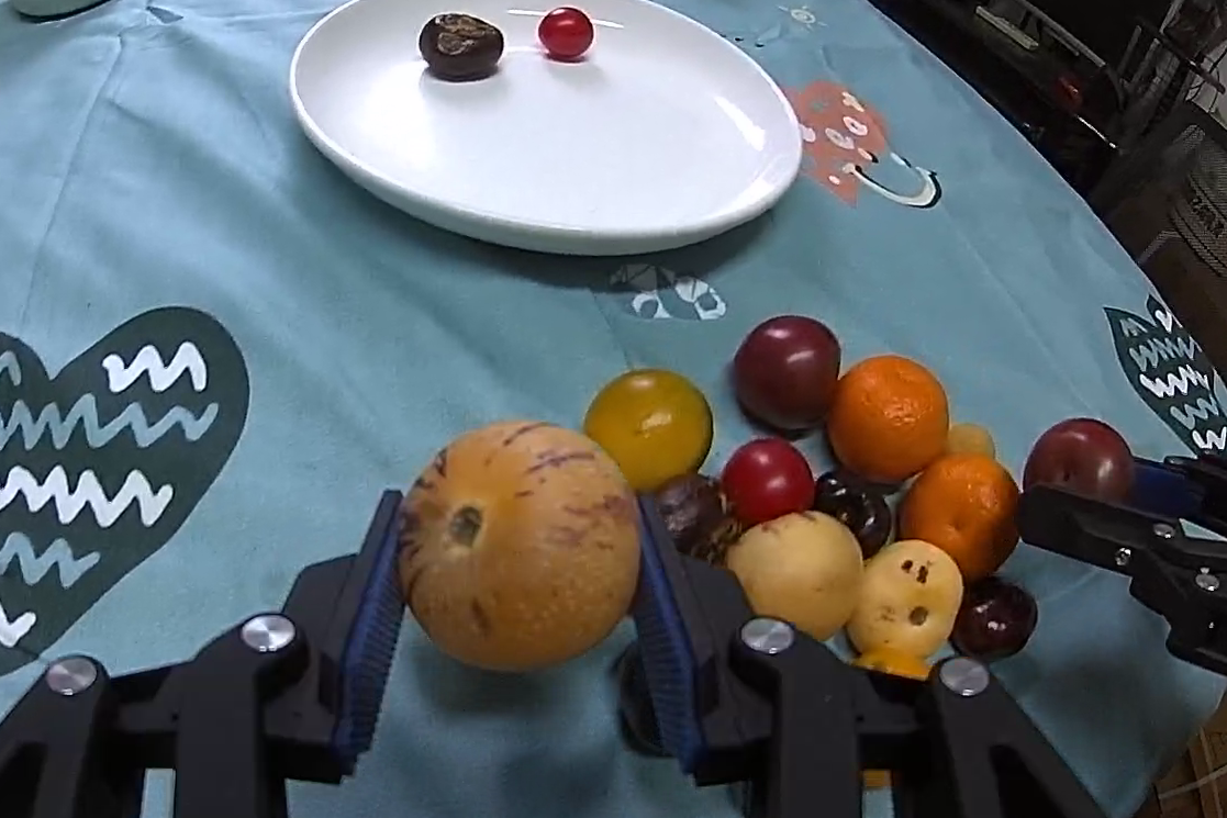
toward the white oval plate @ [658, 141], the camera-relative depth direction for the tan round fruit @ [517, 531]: farther
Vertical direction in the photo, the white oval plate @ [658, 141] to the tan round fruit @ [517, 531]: down.
